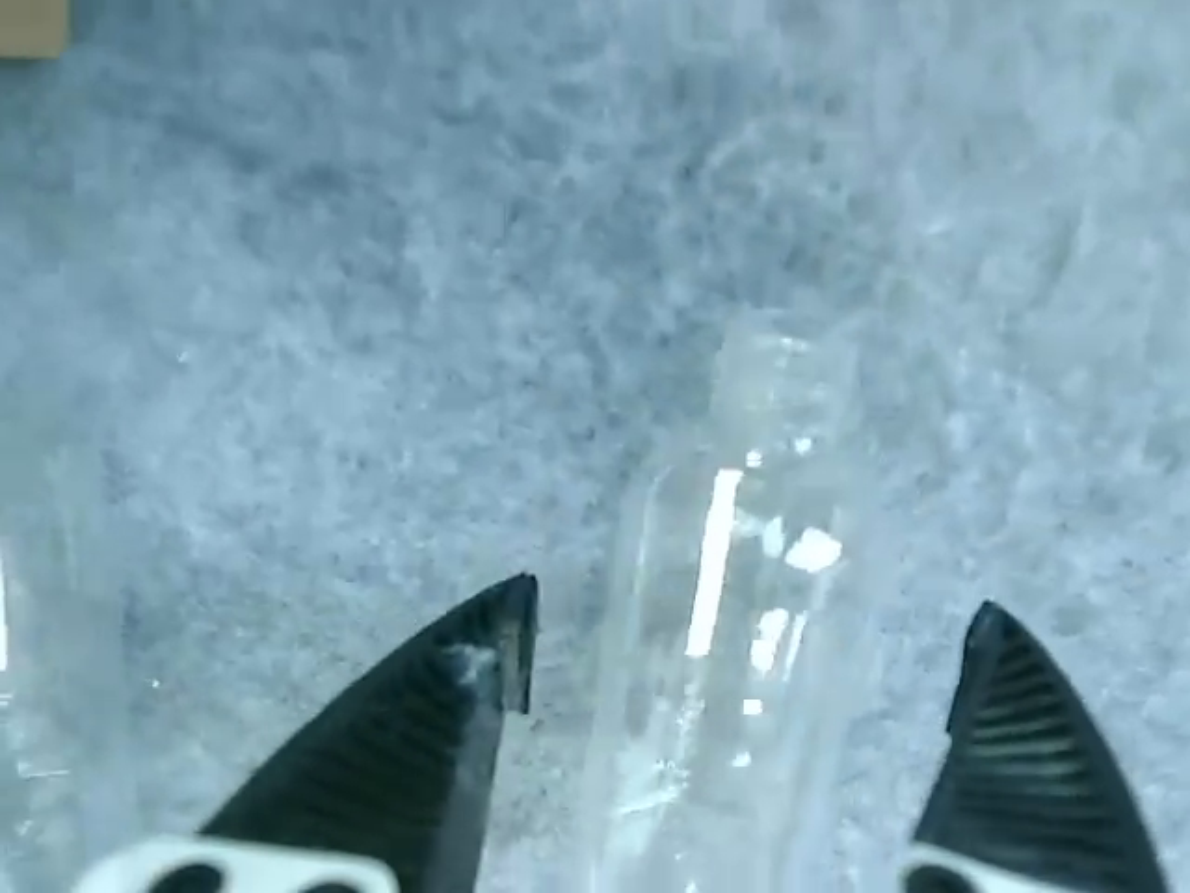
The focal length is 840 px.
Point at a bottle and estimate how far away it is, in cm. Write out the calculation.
Position in the image: (737, 652)
Edges: (612, 592), (868, 627)
Size in the image = sqrt((868 - 612)^2 + (627 - 592)^2) = 258 px
True size: about 4.8 cm
Depth = focal length * true size / size in the image = 840 * 4.8 / 258 = 15.6 cm
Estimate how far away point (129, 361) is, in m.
0.141
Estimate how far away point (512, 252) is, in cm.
13.1
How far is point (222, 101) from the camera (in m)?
0.124
